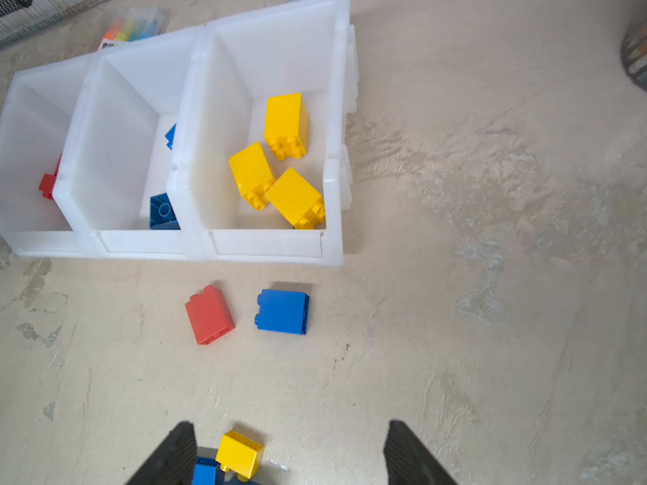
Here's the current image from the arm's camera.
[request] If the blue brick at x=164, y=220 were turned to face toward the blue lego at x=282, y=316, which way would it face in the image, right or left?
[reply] right
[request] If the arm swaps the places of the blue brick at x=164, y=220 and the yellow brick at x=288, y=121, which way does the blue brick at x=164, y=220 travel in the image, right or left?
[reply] right
